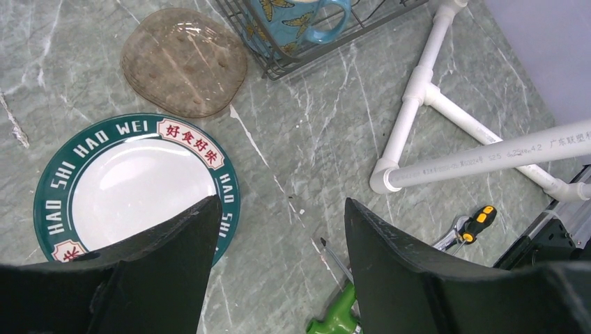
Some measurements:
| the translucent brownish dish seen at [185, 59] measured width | 15.0 centimetres. |
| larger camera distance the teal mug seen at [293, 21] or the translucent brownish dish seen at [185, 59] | The translucent brownish dish. |
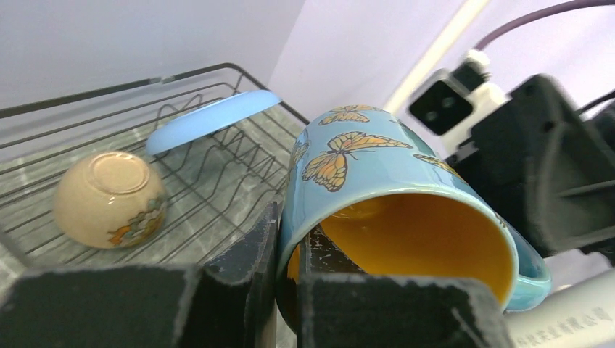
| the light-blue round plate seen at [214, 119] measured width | 3.4 centimetres. |
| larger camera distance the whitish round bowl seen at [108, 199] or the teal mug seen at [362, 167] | The whitish round bowl. |
